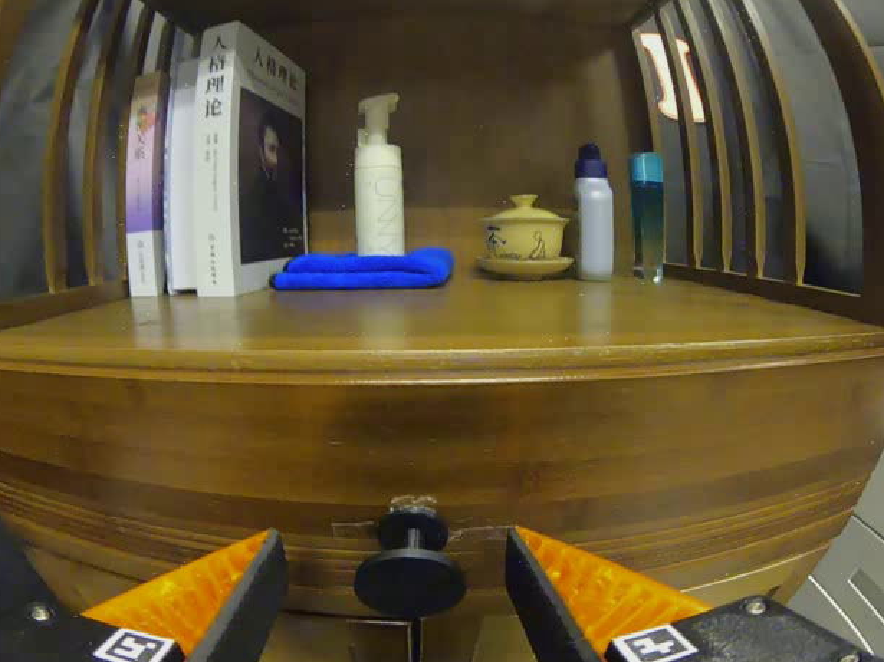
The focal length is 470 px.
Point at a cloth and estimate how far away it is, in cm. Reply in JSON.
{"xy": [364, 269], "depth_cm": 35.5}
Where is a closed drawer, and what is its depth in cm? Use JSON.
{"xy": [424, 443], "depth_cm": 16.4}
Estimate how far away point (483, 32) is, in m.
0.43
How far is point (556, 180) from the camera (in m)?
0.47
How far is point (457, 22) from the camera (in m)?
0.43
